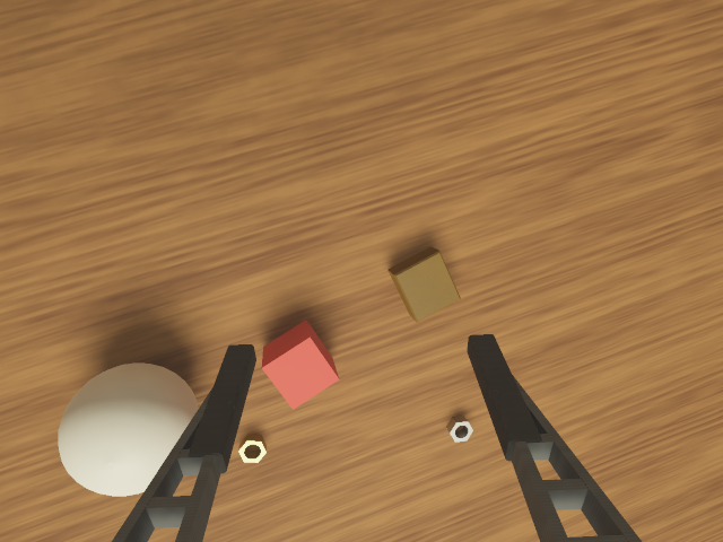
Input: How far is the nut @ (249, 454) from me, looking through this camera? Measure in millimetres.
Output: 242 millimeters
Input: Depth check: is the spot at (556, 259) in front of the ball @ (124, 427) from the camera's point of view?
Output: no
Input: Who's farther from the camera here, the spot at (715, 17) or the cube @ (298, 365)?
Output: the spot at (715, 17)
